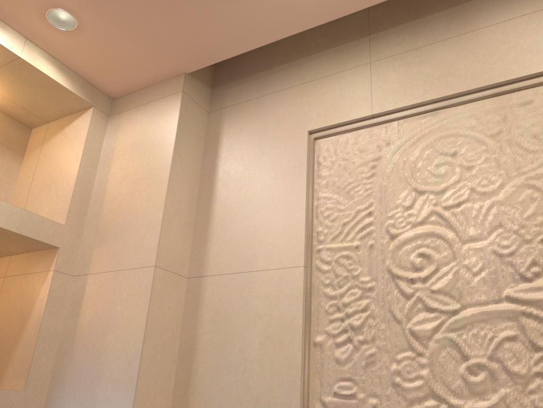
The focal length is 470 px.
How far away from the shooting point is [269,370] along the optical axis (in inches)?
49.9

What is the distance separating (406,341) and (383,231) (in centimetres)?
29

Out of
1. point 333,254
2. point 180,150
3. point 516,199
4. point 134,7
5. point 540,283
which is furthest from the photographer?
point 180,150

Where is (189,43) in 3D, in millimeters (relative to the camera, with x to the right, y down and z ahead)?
(-272, -533, 1561)

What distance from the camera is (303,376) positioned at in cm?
122

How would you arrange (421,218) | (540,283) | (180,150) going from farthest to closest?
(180,150)
(421,218)
(540,283)

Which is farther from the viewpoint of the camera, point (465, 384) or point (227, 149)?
point (227, 149)

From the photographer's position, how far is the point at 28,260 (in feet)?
5.34

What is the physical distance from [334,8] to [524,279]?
0.91 metres

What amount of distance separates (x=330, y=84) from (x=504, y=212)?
0.68 metres

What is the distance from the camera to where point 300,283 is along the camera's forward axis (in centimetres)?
132

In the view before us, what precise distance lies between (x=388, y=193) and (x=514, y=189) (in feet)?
1.02

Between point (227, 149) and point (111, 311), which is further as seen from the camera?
point (227, 149)

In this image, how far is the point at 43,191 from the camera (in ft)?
5.73

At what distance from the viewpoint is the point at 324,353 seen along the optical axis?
4.05 feet

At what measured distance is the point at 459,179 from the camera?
48.1 inches

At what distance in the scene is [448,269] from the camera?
1.16m

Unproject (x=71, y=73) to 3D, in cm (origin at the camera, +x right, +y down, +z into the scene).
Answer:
(-73, -48, 172)

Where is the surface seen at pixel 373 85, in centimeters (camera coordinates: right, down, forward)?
(31, -36, 144)

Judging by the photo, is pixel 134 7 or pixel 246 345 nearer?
pixel 246 345

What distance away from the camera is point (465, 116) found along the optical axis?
1281 millimetres

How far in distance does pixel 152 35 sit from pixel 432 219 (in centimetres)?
105

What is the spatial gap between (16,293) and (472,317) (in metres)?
1.42
